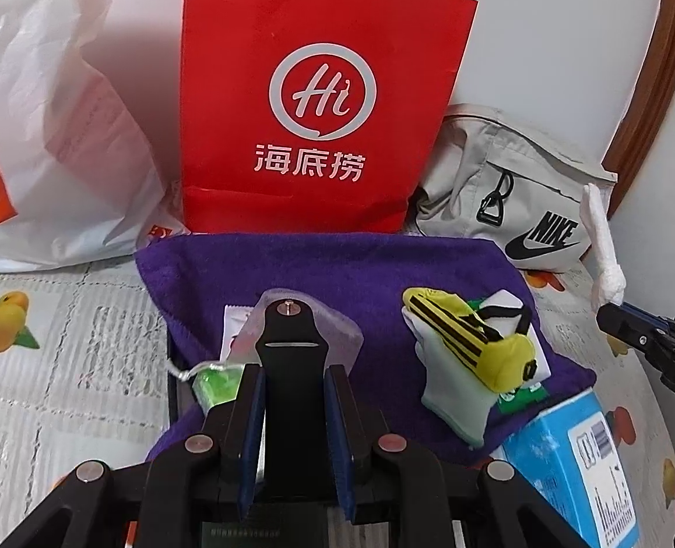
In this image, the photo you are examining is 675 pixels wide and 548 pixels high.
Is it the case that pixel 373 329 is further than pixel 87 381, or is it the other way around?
pixel 373 329

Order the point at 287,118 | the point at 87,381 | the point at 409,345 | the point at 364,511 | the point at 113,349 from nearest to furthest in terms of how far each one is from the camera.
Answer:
1. the point at 364,511
2. the point at 87,381
3. the point at 113,349
4. the point at 287,118
5. the point at 409,345

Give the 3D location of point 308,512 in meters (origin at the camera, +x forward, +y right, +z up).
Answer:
(0.140, -0.010, -0.111)

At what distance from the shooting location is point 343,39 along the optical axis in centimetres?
22.8

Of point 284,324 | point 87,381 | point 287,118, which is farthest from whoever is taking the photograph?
point 287,118

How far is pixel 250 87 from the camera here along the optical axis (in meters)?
0.244

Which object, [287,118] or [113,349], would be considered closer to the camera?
[113,349]

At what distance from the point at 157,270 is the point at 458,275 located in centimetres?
29.9

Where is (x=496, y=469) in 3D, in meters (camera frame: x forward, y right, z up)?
(0.069, 0.038, -0.044)

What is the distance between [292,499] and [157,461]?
0.184 ft

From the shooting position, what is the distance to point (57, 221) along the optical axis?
0.678 feet

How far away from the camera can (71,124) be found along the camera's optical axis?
170 mm

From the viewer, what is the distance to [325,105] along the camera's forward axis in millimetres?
266

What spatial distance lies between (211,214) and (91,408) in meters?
0.208

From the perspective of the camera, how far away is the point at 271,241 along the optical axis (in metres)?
0.303

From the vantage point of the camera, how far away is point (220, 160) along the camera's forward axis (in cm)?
28.7

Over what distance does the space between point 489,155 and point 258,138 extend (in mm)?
243

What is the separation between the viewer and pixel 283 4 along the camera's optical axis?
7.93 inches

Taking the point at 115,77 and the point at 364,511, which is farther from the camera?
the point at 115,77

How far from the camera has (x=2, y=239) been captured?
7.20 inches

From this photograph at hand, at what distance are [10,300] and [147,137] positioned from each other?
201mm

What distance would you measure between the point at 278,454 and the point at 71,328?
0.222 m

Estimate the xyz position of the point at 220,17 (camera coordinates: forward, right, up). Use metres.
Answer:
(0.198, -0.077, 0.186)
